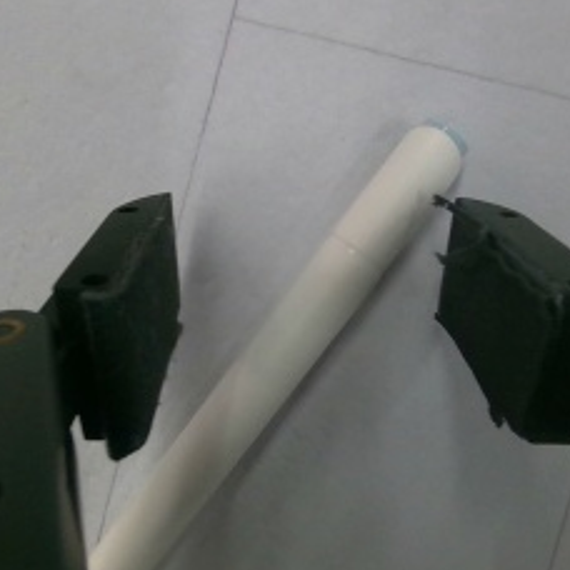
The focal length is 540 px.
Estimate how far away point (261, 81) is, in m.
0.11
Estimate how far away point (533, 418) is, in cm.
7.4
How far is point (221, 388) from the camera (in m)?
0.11
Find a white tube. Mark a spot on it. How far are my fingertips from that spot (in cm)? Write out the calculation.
Where the fingertips would meet: pixel (298, 266), depth ≈ 10.8 cm
White tube: pixel (378, 223), depth ≈ 10.2 cm
Forward = object depth - fingertip depth = 10.2 - 10.8 = -0.6 cm
Right of the fingertips ≈ 1.5 cm
Down from the fingertips ≈ -0.8 cm
Straight-line distance = sqrt(forward^2 + right^2 + down^2) = sqrt((-0.6)^2 + 1.5^2 + (-0.8)^2) = 1.8 cm
